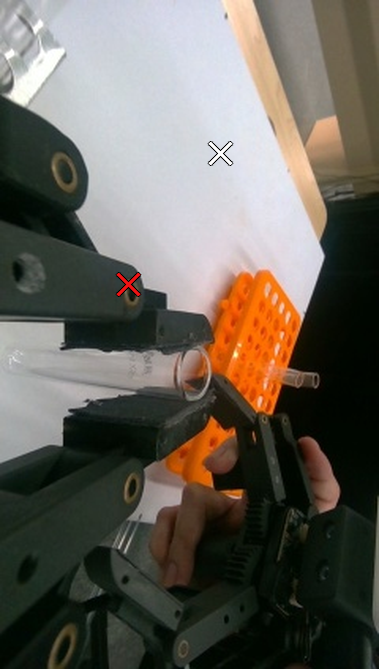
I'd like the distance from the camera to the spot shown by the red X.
It's about 0.073m away.

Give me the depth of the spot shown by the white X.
Somewhere near 0.373m.

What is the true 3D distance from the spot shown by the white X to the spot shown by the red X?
I get 0.356m.

